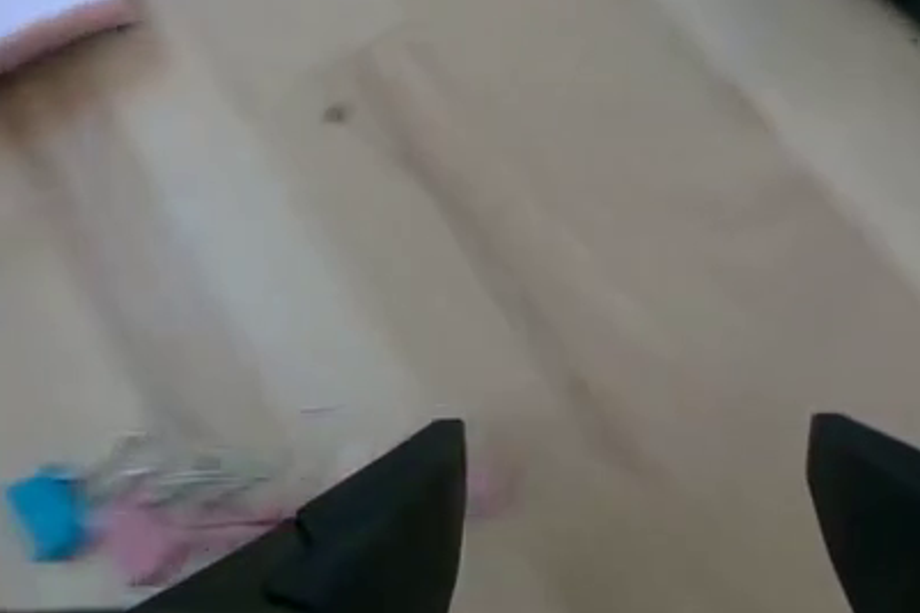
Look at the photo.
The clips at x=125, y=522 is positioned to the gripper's left.
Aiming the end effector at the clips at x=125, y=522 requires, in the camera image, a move down.
